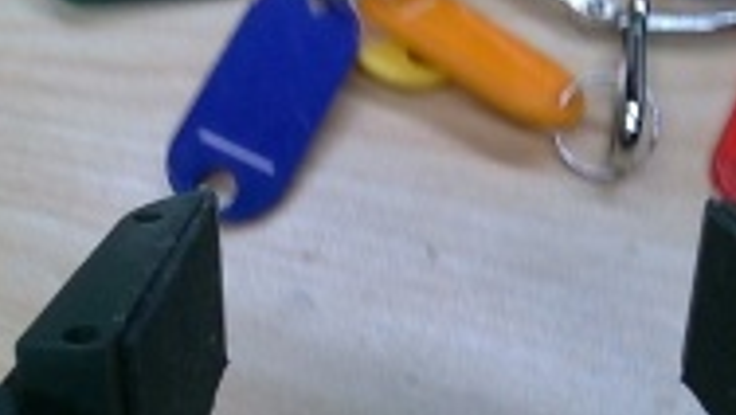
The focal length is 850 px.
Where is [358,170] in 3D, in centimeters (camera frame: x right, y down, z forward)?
(-0.2, -0.6, 15.1)

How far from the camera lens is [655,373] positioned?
13.1 centimetres

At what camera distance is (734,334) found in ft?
0.29

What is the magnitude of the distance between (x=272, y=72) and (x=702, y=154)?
0.08 metres

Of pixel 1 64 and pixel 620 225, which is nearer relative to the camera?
pixel 620 225

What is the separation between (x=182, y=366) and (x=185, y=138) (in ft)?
0.23

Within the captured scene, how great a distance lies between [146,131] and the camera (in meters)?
0.16

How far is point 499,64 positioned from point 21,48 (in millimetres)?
93

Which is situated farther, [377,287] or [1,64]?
[1,64]

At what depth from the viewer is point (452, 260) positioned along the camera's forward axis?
14.2cm

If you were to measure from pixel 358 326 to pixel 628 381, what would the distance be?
43mm

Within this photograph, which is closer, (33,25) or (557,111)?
(557,111)

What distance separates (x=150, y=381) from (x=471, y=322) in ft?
0.24

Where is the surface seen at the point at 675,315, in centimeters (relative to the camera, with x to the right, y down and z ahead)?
(5.0, 1.7, 13.6)

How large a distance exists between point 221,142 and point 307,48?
0.02 meters

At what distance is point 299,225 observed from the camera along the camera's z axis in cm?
14.6

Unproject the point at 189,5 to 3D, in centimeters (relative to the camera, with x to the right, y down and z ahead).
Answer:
(-3.6, -4.0, 17.3)

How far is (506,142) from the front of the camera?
0.15 m

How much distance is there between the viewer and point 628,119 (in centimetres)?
14.6

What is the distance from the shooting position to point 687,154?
15.0 cm

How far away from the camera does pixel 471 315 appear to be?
13.7 cm
